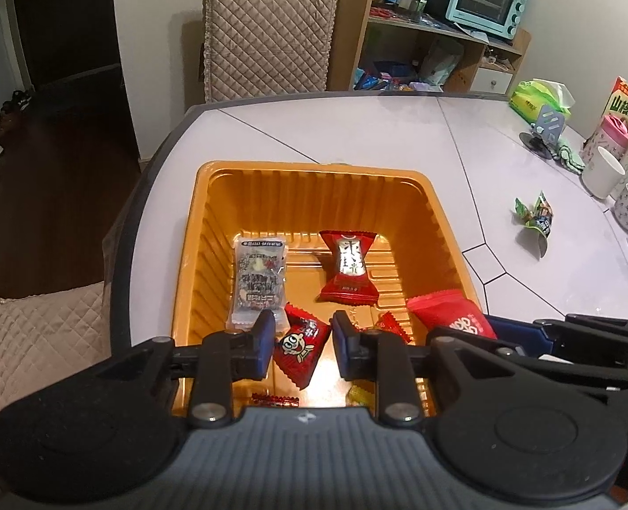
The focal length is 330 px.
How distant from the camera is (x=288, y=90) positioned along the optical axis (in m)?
1.056

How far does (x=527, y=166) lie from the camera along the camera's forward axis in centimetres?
49.9

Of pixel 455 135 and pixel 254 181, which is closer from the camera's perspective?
pixel 254 181

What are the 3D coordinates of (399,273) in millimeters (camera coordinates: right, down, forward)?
(83, 18, 313)

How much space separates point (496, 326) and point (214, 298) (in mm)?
194

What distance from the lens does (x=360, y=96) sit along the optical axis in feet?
1.749

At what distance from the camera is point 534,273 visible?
0.347 metres

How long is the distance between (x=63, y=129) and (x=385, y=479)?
2.318m

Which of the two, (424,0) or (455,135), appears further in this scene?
(424,0)

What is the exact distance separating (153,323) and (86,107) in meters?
2.239

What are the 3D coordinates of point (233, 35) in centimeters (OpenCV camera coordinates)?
(-24.7, -67.8, 83.5)

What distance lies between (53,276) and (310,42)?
4.257 ft

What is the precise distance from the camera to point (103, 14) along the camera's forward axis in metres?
1.536

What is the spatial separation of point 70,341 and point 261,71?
0.960 meters

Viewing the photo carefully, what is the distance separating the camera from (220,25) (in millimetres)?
793

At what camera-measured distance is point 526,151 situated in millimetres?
535

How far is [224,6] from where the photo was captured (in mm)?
751

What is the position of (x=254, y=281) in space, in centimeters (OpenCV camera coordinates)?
(-4.7, 2.2, 26.0)

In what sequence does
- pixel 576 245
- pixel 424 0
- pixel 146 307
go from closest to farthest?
pixel 146 307 → pixel 576 245 → pixel 424 0

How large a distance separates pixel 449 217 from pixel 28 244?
1570 millimetres

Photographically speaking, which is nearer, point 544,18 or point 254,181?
point 254,181

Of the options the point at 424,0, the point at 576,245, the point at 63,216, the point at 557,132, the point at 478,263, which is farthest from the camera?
the point at 63,216

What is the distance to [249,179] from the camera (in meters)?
0.279
